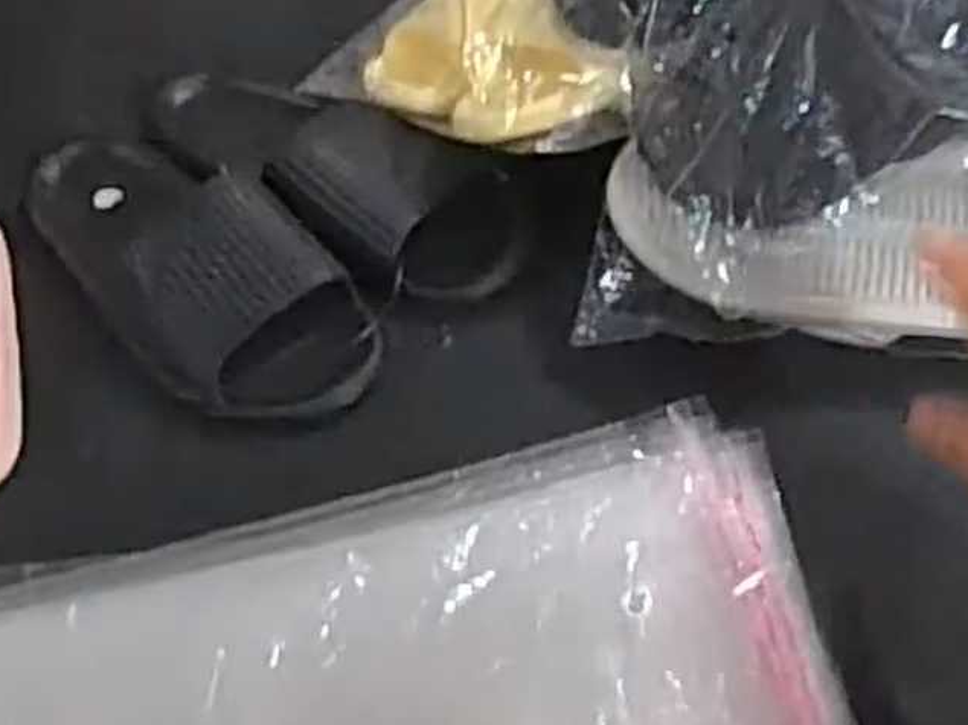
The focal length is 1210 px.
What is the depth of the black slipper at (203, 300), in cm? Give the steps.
Opposite edges: (65, 144), (335, 415)
Actual size across the view ≈ 21.4 cm
Apparent size = √((335 − 65)² + (415 − 144)²) = 383 px
Distance from the camera = focal length × actual size / apparent size = 1210 × 21.4 / 383 = 67.6 cm
